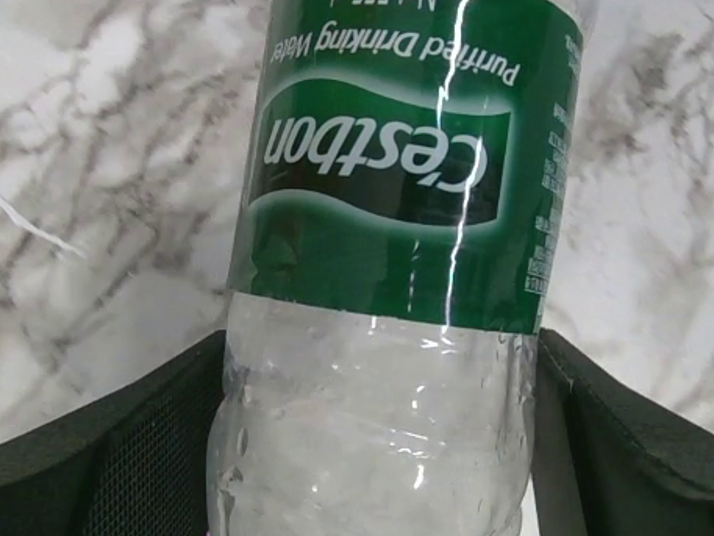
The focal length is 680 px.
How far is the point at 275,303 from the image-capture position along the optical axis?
0.105 metres

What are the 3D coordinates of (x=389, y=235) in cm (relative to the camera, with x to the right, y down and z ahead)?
(0.5, -0.5, 9.9)

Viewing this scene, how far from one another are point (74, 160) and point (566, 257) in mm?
188

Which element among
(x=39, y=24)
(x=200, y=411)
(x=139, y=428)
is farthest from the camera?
(x=39, y=24)

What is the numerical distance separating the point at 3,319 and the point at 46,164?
0.152 ft

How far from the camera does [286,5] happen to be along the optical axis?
0.363 feet

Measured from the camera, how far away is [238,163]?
22.9 cm

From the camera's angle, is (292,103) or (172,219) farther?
(172,219)

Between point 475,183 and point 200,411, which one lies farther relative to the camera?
point 200,411

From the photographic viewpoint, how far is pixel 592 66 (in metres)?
0.291

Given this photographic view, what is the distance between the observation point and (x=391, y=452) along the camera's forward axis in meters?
0.101

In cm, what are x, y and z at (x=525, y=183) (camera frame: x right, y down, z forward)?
(2.7, -1.3, 10.5)

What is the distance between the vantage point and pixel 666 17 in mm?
311

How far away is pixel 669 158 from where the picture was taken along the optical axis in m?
0.306

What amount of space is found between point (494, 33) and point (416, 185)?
2.6cm

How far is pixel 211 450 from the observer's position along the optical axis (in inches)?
4.73

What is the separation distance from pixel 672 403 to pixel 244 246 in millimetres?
254

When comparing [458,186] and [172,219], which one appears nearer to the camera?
[458,186]

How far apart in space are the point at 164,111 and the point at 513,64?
0.147 m

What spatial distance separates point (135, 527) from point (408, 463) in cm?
3.9

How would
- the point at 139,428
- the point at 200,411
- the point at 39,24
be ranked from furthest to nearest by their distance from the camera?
the point at 39,24
the point at 200,411
the point at 139,428

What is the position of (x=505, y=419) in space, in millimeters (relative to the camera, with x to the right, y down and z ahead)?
(24, 25, 109)

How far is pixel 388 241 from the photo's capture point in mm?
99
